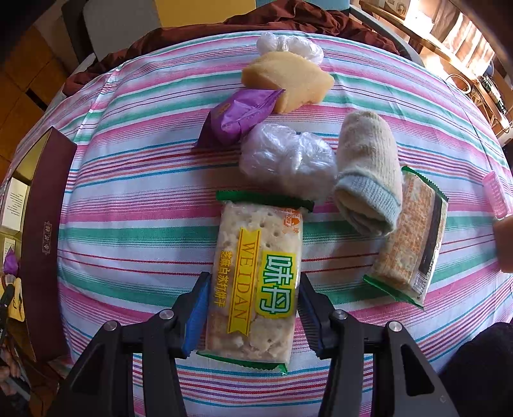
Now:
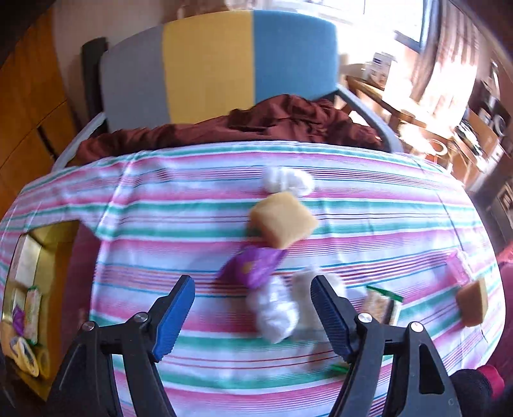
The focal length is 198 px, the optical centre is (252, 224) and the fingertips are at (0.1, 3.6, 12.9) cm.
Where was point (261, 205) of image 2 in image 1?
[256, 62]
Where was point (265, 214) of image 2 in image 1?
[261, 67]
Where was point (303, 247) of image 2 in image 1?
[314, 112]
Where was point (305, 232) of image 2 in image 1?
[316, 90]
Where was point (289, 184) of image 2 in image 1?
[293, 50]
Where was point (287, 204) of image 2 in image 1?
[290, 59]
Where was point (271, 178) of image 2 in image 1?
[269, 43]
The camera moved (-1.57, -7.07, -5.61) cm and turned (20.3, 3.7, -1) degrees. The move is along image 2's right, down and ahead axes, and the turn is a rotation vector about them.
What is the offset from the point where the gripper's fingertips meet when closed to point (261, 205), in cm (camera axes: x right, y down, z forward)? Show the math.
In image 1: (256, 62)
Lens distortion: too large to triangulate
Estimated depth ≈ 23.7 cm
Right of the camera = (x - centre x) · depth / focal length = (261 - 252) · 23.7 / 198 = 1.1 cm
Down from the camera = (y - centre y) · depth / focal length = (205 - 224) · 23.7 / 198 = -2.3 cm
From the fingertips = (right, down, depth) - fingertips = (1.1, -2.3, 23.7) - (0.1, 3.6, 12.9) = (1.0, -5.9, 10.8) cm
Would the fingertips close on that exact spot? no
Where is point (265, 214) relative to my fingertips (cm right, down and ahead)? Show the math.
In image 1: (261, 67)
Lens distortion: too large to triangulate
Estimated depth ≈ 22.9 cm
Right of the camera = (x - centre x) · depth / focal length = (265 - 252) · 22.9 / 198 = 1.5 cm
Down from the camera = (y - centre y) · depth / focal length = (214 - 224) · 22.9 / 198 = -1.2 cm
From the fingertips = (right, down, depth) - fingertips = (1.5, -1.2, 22.9) - (0.1, 3.6, 12.9) = (1.4, -4.8, 10.0) cm
Would the fingertips close on that exact spot? no
